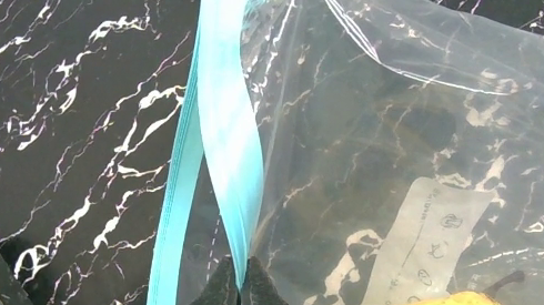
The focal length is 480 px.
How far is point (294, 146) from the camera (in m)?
0.341
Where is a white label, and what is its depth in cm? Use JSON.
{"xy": [443, 210], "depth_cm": 30.5}
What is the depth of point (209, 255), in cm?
34.2
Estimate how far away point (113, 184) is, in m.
0.391
